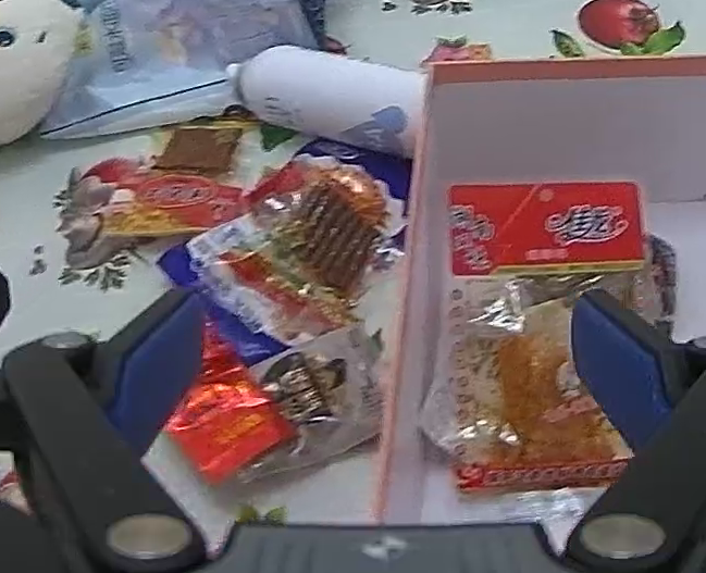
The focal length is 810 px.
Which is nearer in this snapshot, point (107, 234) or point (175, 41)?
point (107, 234)

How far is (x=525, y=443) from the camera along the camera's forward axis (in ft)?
1.283

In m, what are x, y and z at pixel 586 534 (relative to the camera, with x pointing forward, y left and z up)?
(0.062, -0.018, -0.021)

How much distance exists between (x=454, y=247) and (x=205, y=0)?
303 millimetres

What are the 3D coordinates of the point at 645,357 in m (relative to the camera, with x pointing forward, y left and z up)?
(0.101, -0.038, -0.010)

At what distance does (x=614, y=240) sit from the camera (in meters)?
0.406

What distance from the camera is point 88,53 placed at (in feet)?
1.926

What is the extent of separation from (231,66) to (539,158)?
0.819 feet

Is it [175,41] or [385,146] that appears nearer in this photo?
[385,146]

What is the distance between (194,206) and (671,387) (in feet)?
1.522

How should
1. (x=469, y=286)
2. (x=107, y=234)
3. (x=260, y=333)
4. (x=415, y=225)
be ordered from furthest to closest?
(x=107, y=234), (x=260, y=333), (x=469, y=286), (x=415, y=225)

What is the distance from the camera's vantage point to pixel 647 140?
0.453 m

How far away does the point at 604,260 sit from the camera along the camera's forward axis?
1.332 feet

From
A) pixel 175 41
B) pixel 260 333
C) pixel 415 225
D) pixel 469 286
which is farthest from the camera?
pixel 175 41

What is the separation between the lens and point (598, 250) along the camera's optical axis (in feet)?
1.334

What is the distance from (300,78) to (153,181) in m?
0.125

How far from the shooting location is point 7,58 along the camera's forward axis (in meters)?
0.554

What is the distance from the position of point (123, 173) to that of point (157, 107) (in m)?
0.060

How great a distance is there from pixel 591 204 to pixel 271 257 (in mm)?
188

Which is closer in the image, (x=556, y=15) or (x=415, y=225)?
(x=415, y=225)

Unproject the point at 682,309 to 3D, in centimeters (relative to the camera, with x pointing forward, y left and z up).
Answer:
(44.4, -19.0, -1.9)

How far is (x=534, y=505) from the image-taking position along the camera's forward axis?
386 mm

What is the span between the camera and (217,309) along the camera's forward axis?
46.9 centimetres
